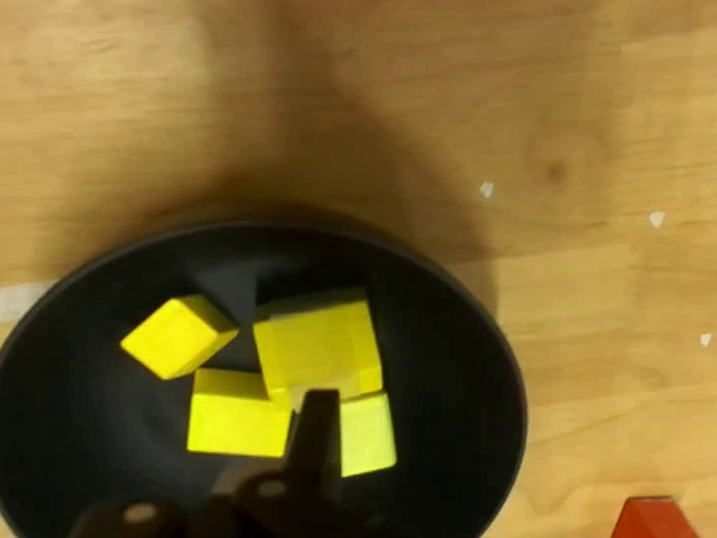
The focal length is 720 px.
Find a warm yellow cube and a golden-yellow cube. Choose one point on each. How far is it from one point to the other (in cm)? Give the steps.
Warm yellow cube: pixel (185, 331), depth ≈ 24.9 cm
Golden-yellow cube: pixel (367, 444), depth ≈ 27.2 cm
Difference in the image plane ≈ 7.5 cm
Depth difference = 27.2 − 24.9 = 2.3 cm
Straight-line distance = √(difference in the image plane² + depth difference²) = √(7.5² + 2.3²) = 7.8 cm
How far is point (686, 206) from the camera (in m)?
0.29
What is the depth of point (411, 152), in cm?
25.4
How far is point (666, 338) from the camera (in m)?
0.32
